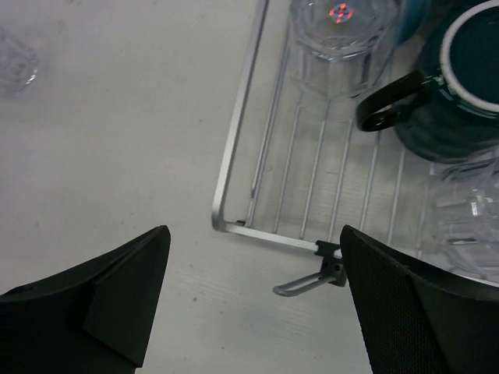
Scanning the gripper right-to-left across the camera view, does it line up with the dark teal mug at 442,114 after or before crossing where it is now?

before

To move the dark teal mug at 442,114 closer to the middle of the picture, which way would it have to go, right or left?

left

